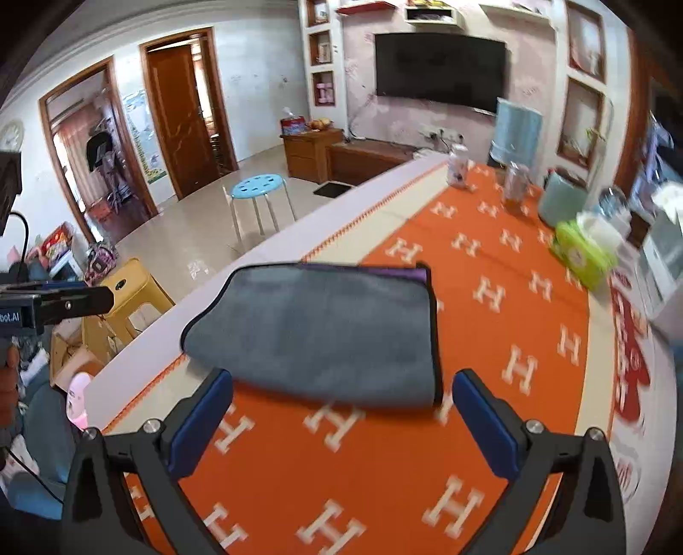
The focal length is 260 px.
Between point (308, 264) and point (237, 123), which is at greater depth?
point (237, 123)
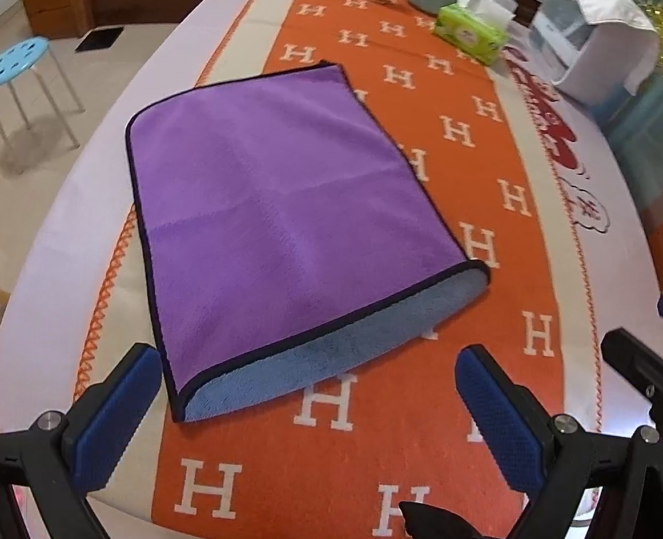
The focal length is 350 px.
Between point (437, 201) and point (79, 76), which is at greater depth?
point (79, 76)
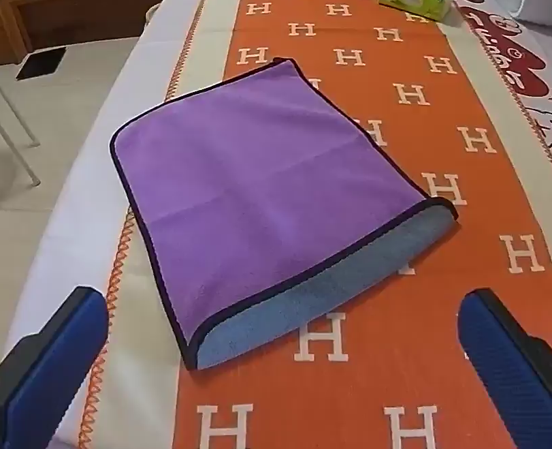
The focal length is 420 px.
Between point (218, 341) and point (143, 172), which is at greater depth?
point (143, 172)
